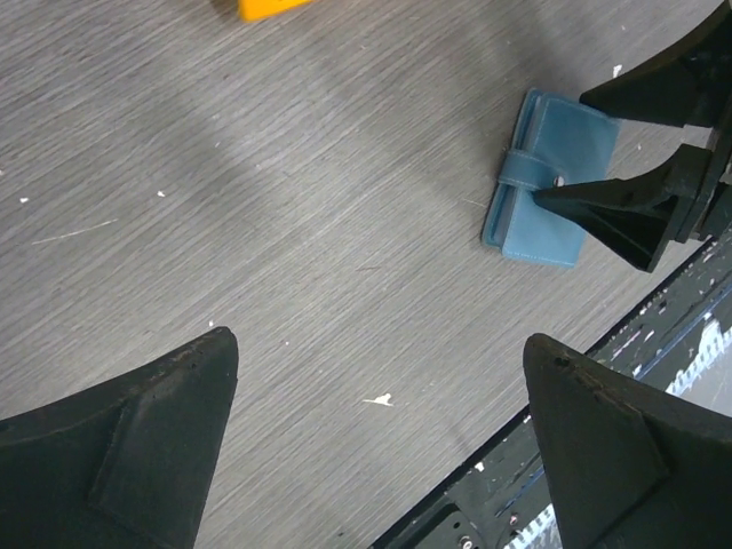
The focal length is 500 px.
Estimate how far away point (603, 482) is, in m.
0.092
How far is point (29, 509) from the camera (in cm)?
6.2
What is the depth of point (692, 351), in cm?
47.5
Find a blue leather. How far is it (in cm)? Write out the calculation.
Location: (563, 142)
Opposite edges: (524, 260), (576, 102)
Size in pixels = sqrt((576 - 524)^2 + (260 - 102)^2) = 166 px
Real size ≈ 10.4 cm
Depth = focal length * real size / size in pixels = 500 * 10.4 / 166 = 31.3 cm
